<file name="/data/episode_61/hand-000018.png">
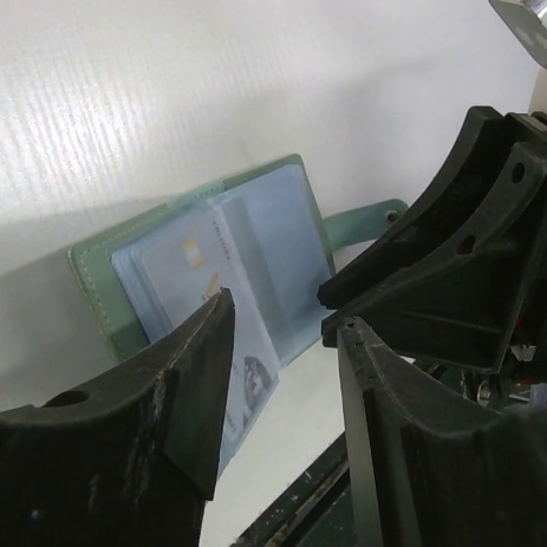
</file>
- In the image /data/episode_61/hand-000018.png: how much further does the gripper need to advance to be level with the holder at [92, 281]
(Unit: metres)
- The fingertips would draw level with the holder at [92, 281] after a forward move of 0.025 m.
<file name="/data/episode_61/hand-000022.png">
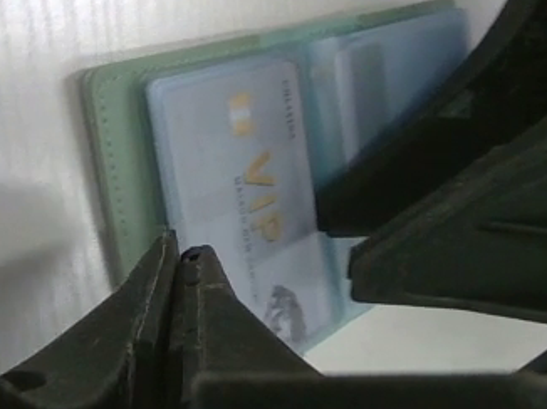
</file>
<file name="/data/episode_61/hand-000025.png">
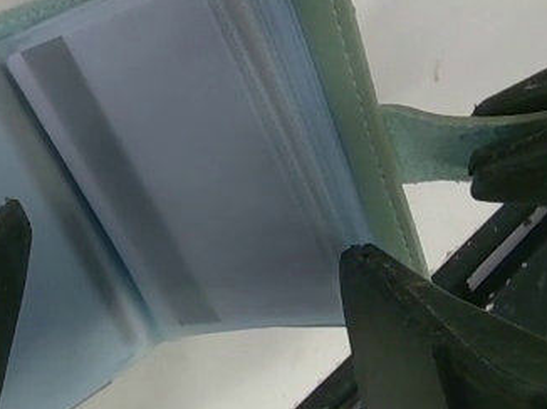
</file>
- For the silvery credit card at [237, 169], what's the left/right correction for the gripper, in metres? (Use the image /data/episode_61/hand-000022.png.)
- Relative to the jaws, the side-to-side position of the silvery credit card at [237, 169] is 0.013 m to the right.
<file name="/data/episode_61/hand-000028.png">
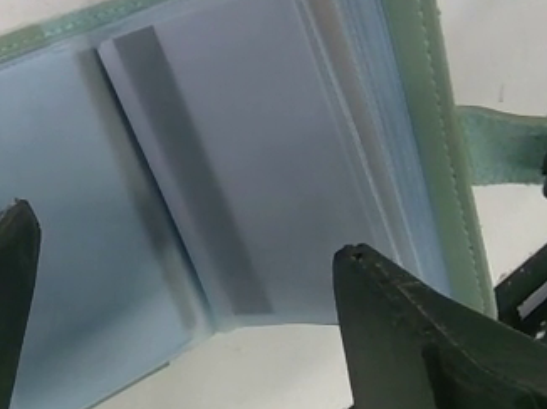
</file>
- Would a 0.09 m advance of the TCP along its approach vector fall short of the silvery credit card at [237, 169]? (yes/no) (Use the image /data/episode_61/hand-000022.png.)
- no
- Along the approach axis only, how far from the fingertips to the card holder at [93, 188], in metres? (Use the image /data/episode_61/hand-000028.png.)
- Projected onto the approach axis, the distance from the fingertips to the card holder at [93, 188] comes to 0.026 m.
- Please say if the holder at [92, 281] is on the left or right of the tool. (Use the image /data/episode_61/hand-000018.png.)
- Relative to the gripper, the holder at [92, 281] is on the left.
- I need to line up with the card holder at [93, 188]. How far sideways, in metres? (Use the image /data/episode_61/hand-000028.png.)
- I need to move sideways to line up with the card holder at [93, 188], and the move is 0.025 m to the left.
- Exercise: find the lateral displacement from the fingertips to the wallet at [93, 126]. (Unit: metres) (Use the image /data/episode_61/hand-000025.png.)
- The off-center distance of the wallet at [93, 126] from the gripper centerline is 0.022 m to the left.
